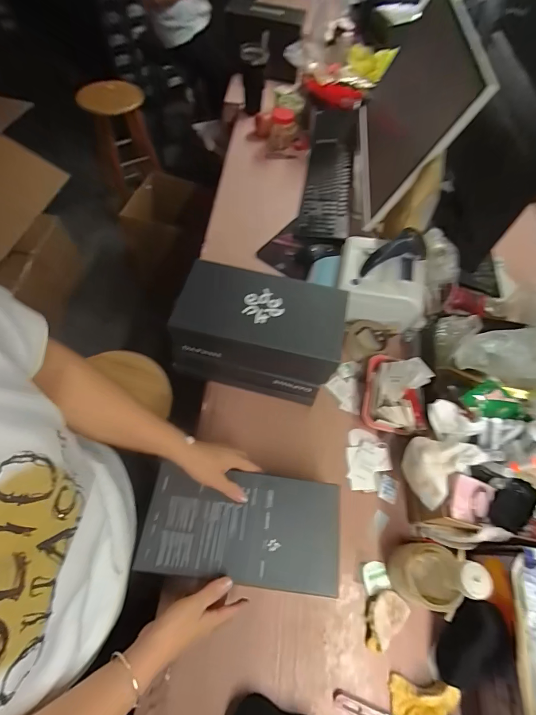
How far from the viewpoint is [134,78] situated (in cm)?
186.0

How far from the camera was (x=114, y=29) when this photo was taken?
166.2 cm

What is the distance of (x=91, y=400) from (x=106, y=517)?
5.44 inches

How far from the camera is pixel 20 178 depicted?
118.5 centimetres

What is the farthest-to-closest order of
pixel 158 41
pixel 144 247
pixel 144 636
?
pixel 158 41, pixel 144 247, pixel 144 636

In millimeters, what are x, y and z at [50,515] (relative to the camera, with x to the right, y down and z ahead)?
(-170, 123, 267)

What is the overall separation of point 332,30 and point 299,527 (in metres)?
1.69

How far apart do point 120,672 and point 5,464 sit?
29.4cm

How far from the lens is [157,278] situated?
148.9 centimetres

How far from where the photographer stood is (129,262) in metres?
1.51

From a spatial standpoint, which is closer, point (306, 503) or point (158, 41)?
point (306, 503)

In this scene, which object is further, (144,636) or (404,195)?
(404,195)

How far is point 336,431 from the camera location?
0.69 m

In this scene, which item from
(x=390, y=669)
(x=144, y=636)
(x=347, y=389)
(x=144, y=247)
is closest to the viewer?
(x=144, y=636)

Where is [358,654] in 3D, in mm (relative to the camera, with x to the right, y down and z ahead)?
(139, 457, 524)

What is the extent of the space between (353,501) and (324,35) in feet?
5.53

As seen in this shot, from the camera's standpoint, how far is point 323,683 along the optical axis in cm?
50.3

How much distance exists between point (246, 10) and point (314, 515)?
58.89 inches

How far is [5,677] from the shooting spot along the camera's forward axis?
0.21 meters

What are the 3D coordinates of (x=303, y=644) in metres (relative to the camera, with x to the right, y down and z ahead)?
(0.054, 0.438, 0.520)

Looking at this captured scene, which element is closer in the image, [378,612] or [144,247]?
[378,612]

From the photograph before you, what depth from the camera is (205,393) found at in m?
0.70

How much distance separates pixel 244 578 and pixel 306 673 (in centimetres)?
17.9
